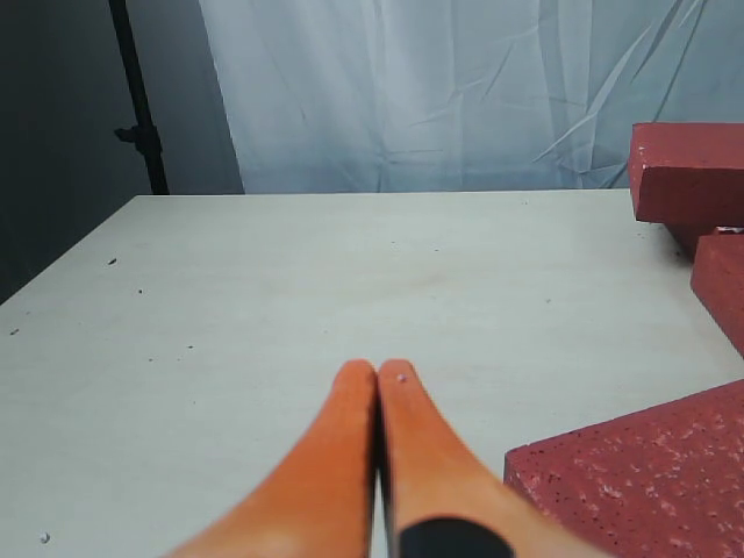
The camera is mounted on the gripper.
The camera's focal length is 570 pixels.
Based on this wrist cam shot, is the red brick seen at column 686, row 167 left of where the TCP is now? no
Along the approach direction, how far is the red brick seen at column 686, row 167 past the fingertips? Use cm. 34.6 cm
